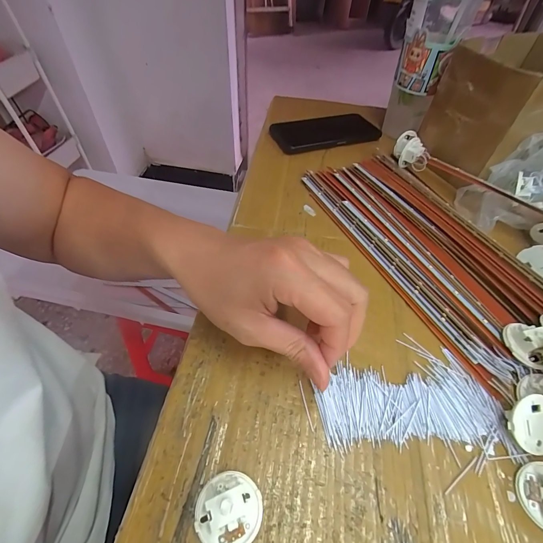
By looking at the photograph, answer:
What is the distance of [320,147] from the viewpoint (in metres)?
0.45

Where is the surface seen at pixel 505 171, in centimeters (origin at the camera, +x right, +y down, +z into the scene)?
(28.1, -12.0, 37.1)

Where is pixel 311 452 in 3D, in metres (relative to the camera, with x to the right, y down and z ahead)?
(0.027, 0.122, 0.209)

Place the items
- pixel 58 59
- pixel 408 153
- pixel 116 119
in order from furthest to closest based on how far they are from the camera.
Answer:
pixel 116 119 → pixel 58 59 → pixel 408 153

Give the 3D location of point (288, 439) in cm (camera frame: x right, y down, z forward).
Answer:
(1.2, 11.6, 21.3)

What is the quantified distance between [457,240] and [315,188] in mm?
169

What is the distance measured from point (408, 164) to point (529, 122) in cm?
12.3

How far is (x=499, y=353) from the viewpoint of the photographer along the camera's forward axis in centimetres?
25.1

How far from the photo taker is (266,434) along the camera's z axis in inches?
8.42

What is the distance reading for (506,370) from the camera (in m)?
0.25

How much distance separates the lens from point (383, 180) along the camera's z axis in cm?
39.5

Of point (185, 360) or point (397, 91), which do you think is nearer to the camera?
point (185, 360)

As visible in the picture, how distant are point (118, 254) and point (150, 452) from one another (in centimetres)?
16.5

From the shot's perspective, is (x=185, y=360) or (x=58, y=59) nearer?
(x=185, y=360)

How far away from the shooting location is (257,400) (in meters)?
0.23

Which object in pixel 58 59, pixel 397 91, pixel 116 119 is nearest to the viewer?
pixel 397 91

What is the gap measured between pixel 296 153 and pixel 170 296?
0.39 m

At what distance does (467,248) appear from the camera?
320 mm

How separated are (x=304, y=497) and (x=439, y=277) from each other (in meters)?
0.22

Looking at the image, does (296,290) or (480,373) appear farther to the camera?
(480,373)

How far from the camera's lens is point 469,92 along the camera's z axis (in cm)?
35.9

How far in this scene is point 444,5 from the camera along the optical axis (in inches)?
13.84

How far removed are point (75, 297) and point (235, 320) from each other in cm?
49.0
